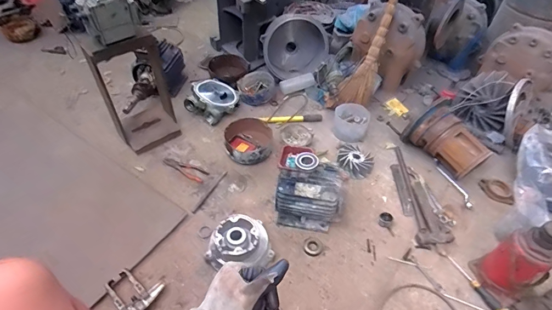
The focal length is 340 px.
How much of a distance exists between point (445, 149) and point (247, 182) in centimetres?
76.4

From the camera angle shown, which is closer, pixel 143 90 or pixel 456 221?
pixel 456 221

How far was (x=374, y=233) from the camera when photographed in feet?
3.80

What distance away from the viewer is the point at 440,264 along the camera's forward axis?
108.7 centimetres

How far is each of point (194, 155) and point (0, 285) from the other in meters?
0.98

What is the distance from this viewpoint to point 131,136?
4.467 feet

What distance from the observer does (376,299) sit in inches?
39.28

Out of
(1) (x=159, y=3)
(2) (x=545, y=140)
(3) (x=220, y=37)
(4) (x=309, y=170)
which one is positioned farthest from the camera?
(1) (x=159, y=3)

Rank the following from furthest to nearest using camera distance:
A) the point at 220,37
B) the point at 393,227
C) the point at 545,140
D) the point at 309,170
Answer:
the point at 220,37, the point at 545,140, the point at 393,227, the point at 309,170

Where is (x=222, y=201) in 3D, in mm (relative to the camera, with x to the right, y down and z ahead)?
(-198, 173, 1244)

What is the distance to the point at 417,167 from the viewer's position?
54.26 inches

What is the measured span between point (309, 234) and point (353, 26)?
1176 millimetres

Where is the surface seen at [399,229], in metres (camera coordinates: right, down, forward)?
(0.427, 0.258, 1.162)

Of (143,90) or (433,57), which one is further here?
(433,57)

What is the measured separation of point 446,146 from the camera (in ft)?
4.19

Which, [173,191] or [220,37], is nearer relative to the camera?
[173,191]

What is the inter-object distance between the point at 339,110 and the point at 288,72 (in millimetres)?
454

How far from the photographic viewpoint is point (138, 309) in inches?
37.27

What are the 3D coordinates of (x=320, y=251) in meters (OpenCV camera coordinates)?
(0.147, 0.318, 1.111)

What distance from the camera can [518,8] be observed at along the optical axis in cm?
160.9

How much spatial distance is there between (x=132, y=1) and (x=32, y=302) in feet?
2.99

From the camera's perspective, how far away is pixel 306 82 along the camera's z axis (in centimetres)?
165.0

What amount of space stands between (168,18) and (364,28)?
3.946 ft
